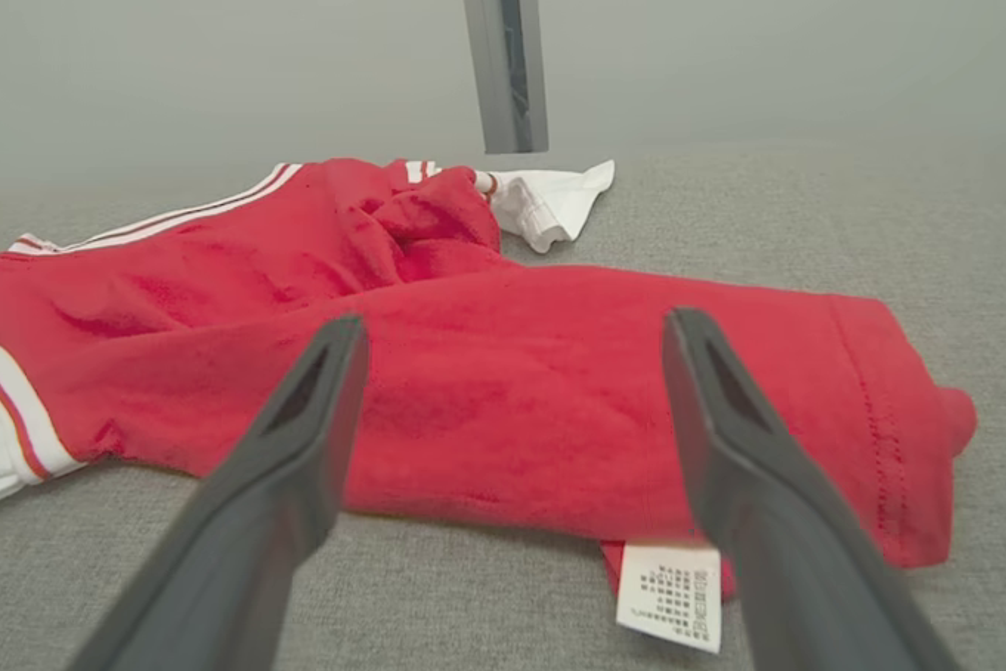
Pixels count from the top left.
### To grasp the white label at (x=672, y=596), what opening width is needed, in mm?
26 millimetres

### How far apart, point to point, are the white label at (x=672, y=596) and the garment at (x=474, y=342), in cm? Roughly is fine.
10 centimetres

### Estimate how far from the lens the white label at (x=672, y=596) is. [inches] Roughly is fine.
7 inches

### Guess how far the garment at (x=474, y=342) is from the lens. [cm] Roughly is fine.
24 centimetres

